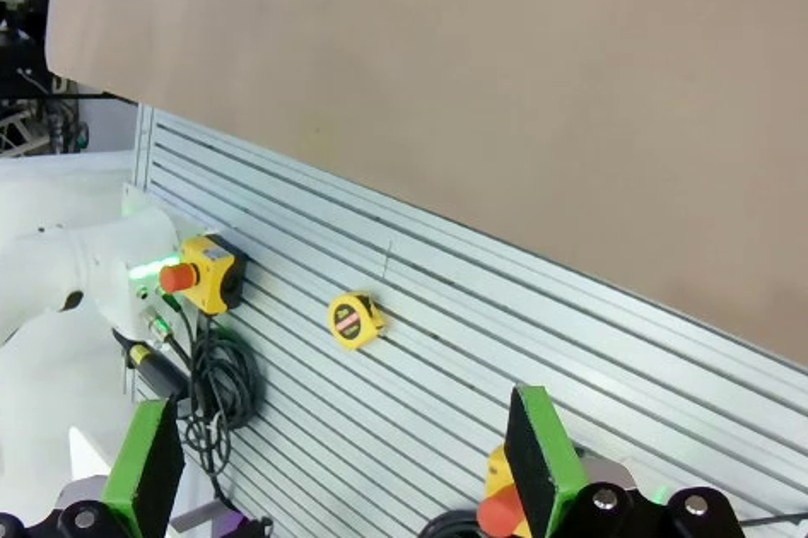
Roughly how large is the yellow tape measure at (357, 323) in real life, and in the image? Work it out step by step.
Physical span ≈ 6.0 cm
Opposite edges: (339, 295), (370, 342)
Span in pixels = √((370 - 339)² + (342 - 295)²) = 56 px
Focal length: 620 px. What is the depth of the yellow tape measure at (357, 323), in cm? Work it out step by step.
Distance from the camera = focal length · physical span / span in pixels = 620 · 6.0 / 56 = 66.4 cm
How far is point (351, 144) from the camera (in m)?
0.470
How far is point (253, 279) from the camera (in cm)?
79.4
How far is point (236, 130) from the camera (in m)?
0.563
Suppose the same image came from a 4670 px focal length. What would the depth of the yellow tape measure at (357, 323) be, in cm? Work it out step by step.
Distance from the camera = focal length · physical span / span in pixels = 4670 · 6.0 / 56 = 500.4 cm
